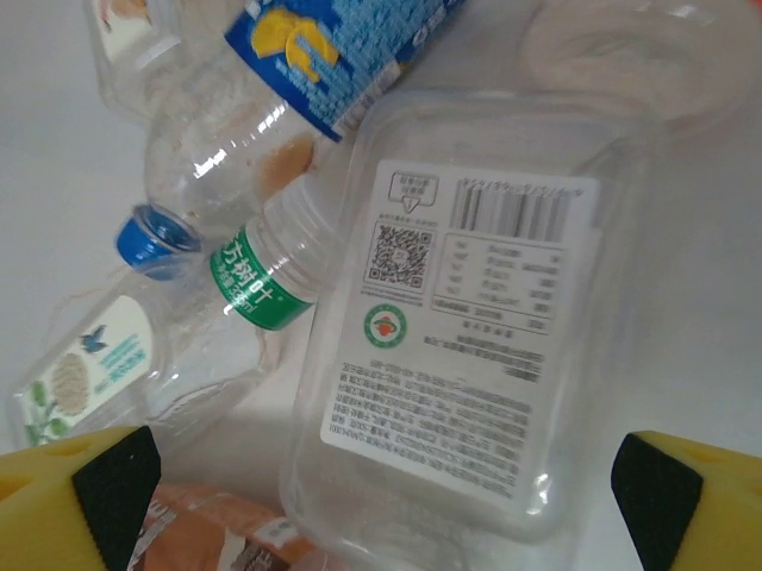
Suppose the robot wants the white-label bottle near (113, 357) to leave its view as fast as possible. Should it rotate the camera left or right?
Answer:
right
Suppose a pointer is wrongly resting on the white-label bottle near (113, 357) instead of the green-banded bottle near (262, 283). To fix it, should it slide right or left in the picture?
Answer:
right
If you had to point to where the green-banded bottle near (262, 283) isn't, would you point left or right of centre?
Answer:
right
